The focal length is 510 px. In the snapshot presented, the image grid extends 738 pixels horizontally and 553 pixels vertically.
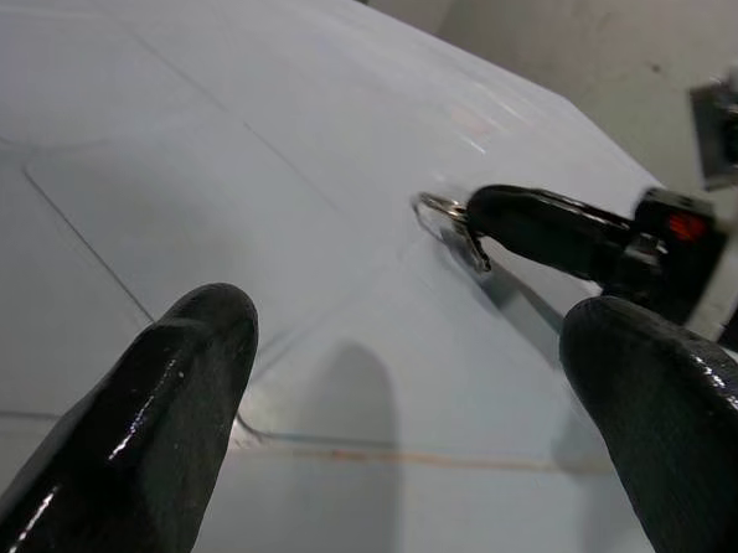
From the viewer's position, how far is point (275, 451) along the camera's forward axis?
12.3 cm

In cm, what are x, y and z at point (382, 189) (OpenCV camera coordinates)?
(0.8, -4.8, 27.2)

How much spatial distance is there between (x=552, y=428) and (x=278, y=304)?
10.6 cm

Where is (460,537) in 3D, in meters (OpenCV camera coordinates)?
(0.023, 0.066, 0.127)

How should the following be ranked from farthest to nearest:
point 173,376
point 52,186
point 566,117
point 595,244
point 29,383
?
point 566,117
point 595,244
point 52,186
point 29,383
point 173,376

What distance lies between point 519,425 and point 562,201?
0.11 metres

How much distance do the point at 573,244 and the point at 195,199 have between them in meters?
0.16

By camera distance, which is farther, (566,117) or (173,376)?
(566,117)

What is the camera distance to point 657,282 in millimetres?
200

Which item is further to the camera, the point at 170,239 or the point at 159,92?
the point at 159,92

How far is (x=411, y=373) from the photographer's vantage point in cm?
16.7

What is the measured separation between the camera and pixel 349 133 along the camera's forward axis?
0.31 m

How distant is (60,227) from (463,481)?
0.14m

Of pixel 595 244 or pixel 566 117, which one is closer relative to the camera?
pixel 595 244

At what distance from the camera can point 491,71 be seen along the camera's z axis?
0.76 m

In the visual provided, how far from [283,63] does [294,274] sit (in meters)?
0.24

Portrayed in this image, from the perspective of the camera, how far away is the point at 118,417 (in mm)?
61

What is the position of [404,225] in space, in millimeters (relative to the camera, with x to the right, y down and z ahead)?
(18, -26, 251)

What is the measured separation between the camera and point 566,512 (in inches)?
5.86

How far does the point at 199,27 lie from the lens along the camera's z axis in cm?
34.9

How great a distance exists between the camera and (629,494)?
80mm

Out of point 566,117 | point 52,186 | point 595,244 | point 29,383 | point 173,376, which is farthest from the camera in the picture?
point 566,117

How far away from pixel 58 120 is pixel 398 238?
14.8cm
